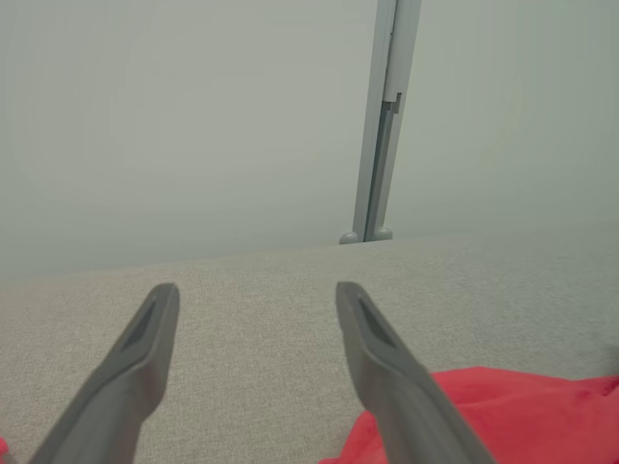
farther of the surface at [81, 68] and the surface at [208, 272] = surface at [81, 68]
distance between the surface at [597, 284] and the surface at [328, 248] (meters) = 0.283
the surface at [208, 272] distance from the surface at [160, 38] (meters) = 0.381
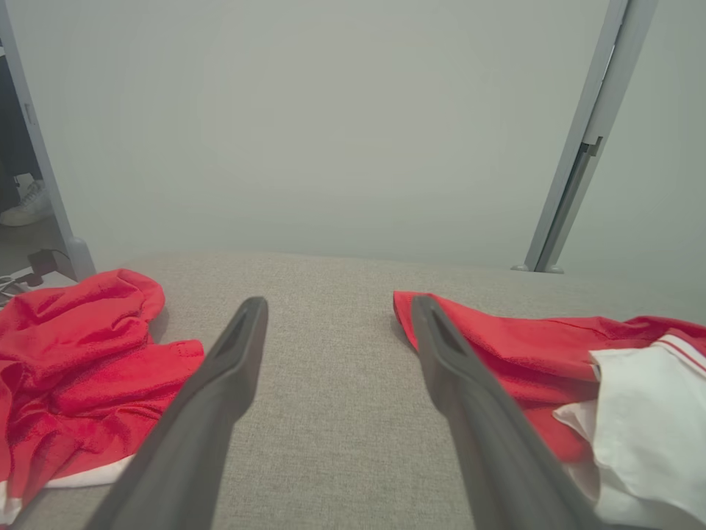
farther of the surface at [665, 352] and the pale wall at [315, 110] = pale wall at [315, 110]
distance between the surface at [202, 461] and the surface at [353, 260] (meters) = 0.401
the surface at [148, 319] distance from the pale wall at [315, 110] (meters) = 0.485
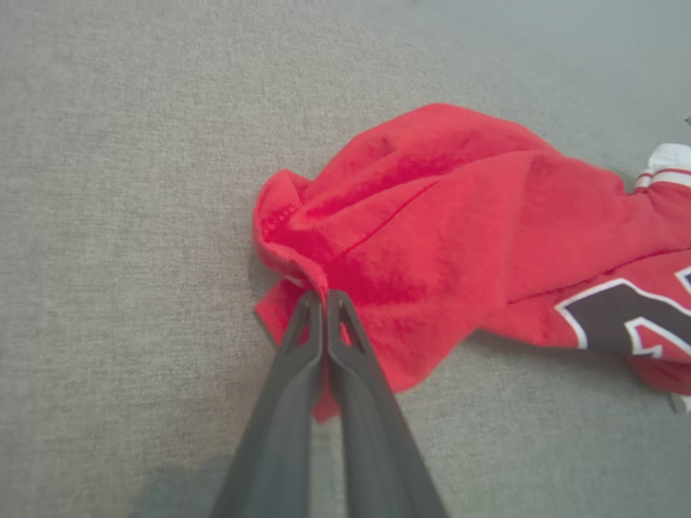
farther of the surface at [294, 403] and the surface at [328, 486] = surface at [328, 486]
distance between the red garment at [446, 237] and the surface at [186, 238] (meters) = 0.091
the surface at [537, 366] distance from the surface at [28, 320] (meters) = 0.194
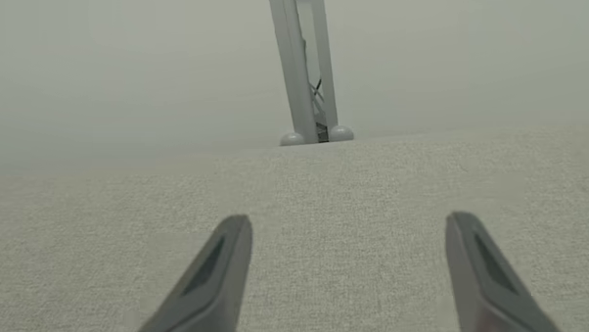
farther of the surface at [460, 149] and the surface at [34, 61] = surface at [34, 61]
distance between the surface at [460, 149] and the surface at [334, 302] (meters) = 0.202
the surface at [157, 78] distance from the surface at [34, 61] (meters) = 0.171
